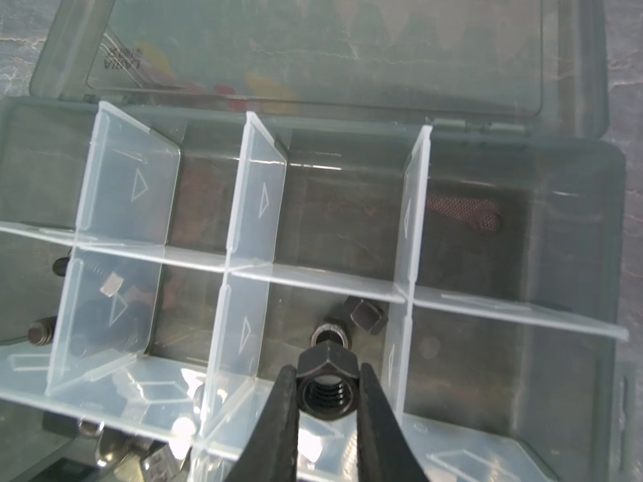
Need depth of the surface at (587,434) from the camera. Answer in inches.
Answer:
4 in
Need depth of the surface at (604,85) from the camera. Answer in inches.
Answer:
6 in
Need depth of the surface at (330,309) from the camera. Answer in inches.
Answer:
6 in
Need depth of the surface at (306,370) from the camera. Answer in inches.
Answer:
3 in
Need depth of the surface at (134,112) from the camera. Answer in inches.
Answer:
5 in
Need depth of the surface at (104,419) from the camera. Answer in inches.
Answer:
5 in
